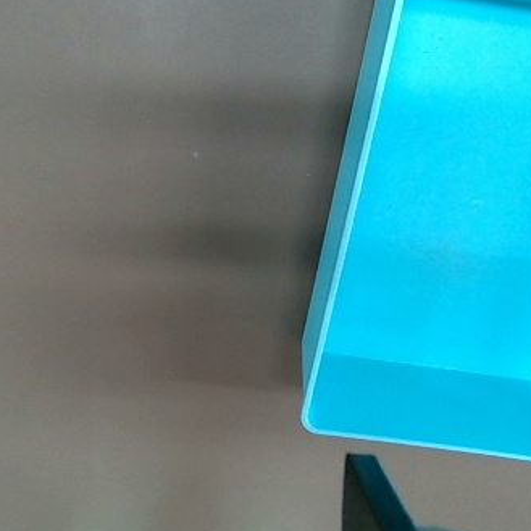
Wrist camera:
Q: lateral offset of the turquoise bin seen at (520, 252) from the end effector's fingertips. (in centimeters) About 26.6 centimeters to the right.
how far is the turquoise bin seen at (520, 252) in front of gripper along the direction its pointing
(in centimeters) Still 33.8 centimeters.
